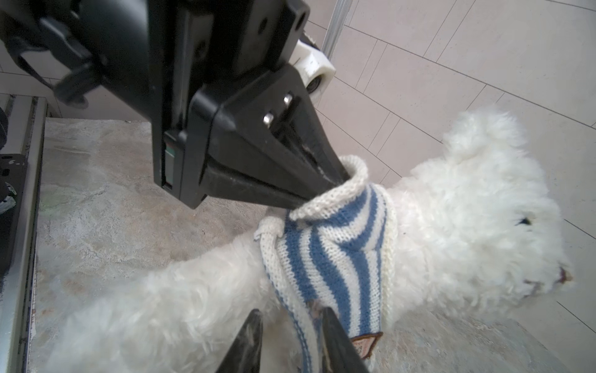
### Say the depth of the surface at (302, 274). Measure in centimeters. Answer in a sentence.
The camera is 9.9 cm from the surface at (302, 274).

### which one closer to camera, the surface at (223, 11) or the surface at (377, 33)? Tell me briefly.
Going with the surface at (223, 11).

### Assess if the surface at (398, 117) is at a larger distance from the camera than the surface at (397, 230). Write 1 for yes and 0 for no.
1

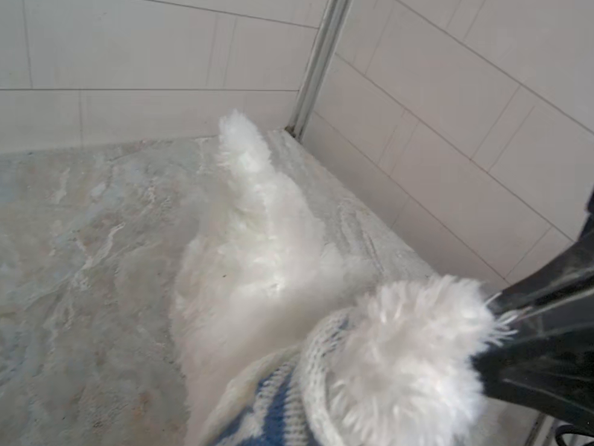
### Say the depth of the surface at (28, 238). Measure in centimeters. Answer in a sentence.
The camera is 49.4 cm from the surface at (28, 238).

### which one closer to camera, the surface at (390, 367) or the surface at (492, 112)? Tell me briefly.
Going with the surface at (390, 367).

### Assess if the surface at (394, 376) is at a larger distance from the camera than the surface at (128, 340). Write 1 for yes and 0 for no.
0

